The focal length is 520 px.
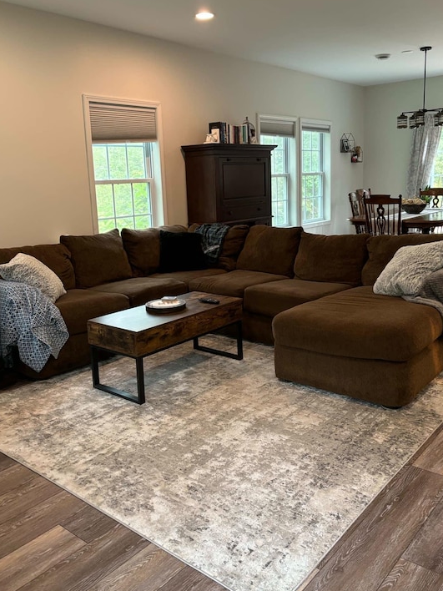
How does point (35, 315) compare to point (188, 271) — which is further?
point (188, 271)

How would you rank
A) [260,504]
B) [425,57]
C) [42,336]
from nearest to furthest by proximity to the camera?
1. [260,504]
2. [42,336]
3. [425,57]

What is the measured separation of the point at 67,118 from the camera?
444cm

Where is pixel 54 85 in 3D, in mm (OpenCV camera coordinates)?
(-1402, -1764, 4319)

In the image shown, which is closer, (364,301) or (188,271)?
(364,301)

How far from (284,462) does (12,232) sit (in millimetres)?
2944

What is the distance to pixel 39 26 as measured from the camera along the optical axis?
414 centimetres

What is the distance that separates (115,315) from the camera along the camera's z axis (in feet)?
11.0

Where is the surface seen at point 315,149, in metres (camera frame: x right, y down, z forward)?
(1.46, -2.26, 7.96)

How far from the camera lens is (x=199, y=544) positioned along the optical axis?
1920mm

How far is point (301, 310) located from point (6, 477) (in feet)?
6.05

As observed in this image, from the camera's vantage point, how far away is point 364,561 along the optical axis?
1.80m

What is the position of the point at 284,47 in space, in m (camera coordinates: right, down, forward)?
(0.71, -2.76, 5.70)

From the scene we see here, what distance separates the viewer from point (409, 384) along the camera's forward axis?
2853mm

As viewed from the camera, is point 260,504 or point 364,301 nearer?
point 260,504

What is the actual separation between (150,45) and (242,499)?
4451mm

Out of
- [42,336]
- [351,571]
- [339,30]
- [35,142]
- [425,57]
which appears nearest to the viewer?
[351,571]

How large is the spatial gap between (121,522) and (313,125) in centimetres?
671

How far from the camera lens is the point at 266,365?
3656mm

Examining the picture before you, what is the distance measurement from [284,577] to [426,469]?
2.97 ft

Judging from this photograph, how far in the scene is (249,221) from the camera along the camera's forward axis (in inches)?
230

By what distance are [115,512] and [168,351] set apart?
197 cm

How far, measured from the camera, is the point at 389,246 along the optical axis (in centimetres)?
394
